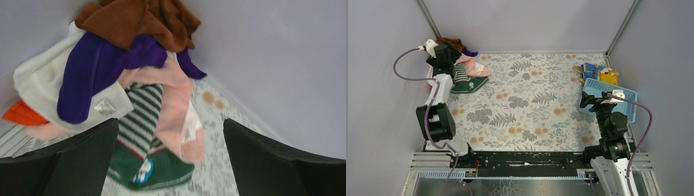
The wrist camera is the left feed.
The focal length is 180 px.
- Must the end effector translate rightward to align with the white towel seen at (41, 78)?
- nope
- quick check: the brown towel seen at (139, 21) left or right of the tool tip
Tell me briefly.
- My answer: left.
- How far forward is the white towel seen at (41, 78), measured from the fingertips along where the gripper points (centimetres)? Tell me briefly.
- 11.5cm in the pointing direction.
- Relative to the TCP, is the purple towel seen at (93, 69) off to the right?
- nope
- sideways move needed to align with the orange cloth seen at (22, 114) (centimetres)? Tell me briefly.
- 23.5cm to the left.
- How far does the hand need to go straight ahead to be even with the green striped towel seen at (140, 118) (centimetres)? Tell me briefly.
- Something like 10.2cm.
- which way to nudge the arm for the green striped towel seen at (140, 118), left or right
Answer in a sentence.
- I'm going with left.
